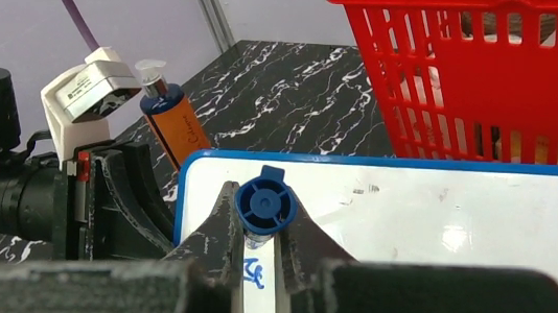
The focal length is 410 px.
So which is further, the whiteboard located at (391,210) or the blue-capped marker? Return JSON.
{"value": "whiteboard"}
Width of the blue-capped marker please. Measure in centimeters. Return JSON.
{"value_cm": 1.4}
